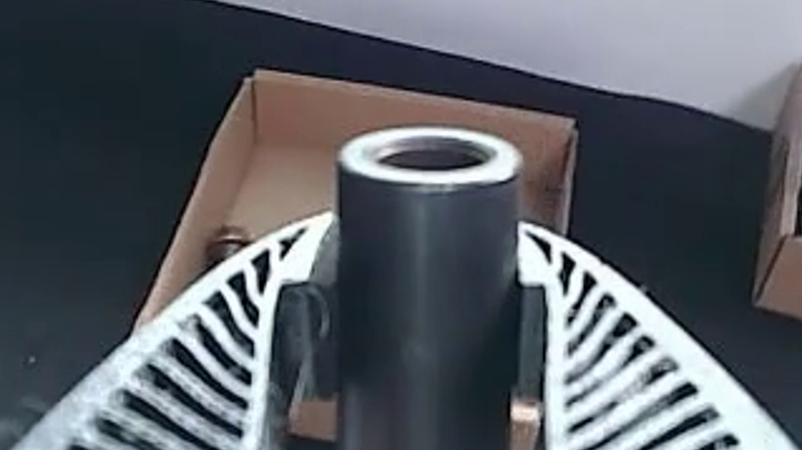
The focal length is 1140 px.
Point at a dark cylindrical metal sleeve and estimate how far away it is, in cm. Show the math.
Position in the image: (426, 282)
Opposite edges: (337, 321), (516, 324)
Size in the image = √((516 - 337)² + (324 - 321)²) = 179 px
True size ≈ 1.9 cm
Distance from the camera = focal length × true size / size in the image = 1140 × 1.9 / 179 = 12.1 cm
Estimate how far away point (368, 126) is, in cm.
54.2
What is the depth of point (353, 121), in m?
0.54
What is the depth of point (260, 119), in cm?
55.0
